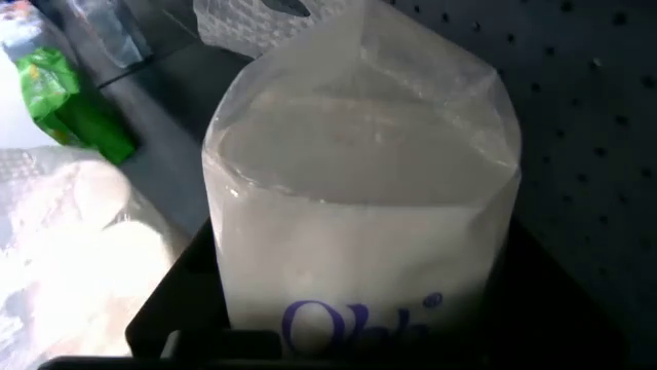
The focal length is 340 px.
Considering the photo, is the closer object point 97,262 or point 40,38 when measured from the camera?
point 97,262

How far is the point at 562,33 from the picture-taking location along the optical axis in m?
0.212

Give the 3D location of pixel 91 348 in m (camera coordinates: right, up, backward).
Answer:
(-0.111, -0.078, -0.158)

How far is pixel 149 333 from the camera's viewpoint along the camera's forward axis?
2.76 inches

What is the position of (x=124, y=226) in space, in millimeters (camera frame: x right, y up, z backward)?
(-118, -26, -196)

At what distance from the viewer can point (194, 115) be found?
54.5 cm

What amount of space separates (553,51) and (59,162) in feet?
1.099

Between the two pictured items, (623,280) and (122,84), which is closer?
(623,280)

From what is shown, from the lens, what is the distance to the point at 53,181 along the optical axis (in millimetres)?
216

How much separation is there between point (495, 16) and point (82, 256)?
0.996ft

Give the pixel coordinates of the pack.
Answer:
(359, 226)

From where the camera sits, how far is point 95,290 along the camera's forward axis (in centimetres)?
17.2

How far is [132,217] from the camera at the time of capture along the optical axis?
0.203 m

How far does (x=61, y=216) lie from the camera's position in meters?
0.206

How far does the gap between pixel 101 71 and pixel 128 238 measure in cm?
60.8

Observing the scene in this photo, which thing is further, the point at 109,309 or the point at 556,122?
the point at 556,122

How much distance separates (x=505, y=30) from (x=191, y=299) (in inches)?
10.20

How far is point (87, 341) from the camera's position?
16.1 centimetres
